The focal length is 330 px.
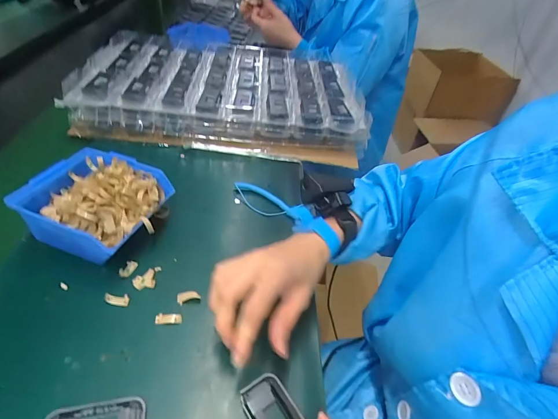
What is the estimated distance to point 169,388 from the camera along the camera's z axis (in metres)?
0.29

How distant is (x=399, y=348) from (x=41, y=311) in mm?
356

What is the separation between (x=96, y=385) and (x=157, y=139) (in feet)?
1.28

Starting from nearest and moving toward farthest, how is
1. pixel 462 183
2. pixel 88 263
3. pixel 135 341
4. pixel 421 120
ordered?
pixel 462 183 < pixel 135 341 < pixel 88 263 < pixel 421 120

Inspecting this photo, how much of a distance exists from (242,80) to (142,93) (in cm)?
19.3

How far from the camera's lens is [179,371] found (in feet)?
0.99

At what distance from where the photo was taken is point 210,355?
0.32 m

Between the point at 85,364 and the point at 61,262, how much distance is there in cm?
13.4

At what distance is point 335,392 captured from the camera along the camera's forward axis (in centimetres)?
42.6

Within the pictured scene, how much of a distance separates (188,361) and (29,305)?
184 millimetres

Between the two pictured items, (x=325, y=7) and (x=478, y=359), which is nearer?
(x=478, y=359)

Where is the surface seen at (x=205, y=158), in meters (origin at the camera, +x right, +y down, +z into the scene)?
(-0.126, -0.086, 0.553)

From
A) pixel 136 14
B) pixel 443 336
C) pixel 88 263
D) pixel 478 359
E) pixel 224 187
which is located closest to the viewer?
pixel 478 359

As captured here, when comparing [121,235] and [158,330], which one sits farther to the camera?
[121,235]

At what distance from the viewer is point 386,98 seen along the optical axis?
0.88 m

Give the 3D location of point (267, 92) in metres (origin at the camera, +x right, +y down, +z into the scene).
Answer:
(-0.021, -0.217, 0.603)

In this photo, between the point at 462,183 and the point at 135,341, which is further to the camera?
the point at 135,341

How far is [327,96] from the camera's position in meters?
0.61

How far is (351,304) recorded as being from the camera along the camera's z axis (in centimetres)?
83.3

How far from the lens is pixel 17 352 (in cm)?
30.4

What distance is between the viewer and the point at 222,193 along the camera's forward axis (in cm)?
50.5

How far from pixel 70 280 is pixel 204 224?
17.0 cm

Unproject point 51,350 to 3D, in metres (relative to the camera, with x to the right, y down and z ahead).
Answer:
(-0.213, 0.132, 0.305)
